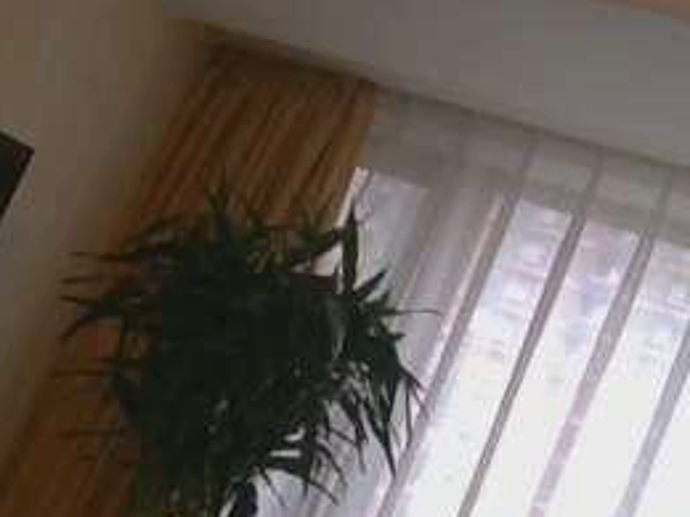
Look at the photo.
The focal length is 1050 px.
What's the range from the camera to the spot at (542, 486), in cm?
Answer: 254.1 cm
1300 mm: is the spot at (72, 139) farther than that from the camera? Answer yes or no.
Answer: yes
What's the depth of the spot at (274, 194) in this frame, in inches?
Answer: 111.5 in
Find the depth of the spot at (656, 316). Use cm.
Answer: 262.2 cm
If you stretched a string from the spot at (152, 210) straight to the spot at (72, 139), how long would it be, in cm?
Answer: 33.3 cm
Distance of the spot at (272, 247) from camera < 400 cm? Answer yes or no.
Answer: yes
